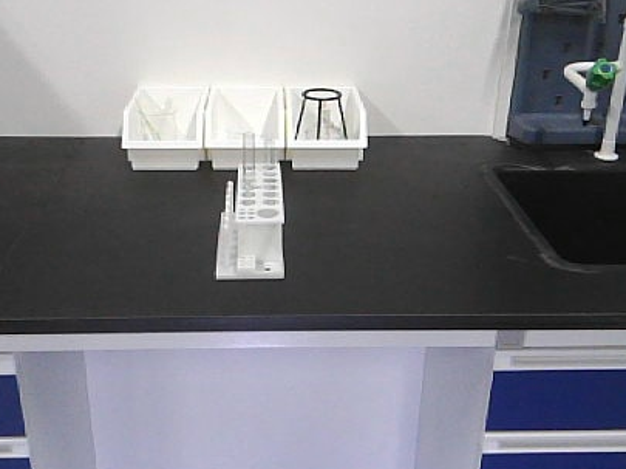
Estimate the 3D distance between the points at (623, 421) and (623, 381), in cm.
7.6
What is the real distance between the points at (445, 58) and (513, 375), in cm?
78.0
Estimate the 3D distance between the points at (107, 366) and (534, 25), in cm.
110.1
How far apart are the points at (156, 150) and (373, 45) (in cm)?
50.9
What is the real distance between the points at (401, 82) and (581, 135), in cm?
38.6
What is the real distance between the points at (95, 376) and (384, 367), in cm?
56.4
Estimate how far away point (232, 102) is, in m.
1.63
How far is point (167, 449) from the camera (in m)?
1.56
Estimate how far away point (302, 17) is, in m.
1.57
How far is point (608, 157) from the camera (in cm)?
154.3
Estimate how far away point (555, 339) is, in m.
1.06
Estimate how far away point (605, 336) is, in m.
1.06
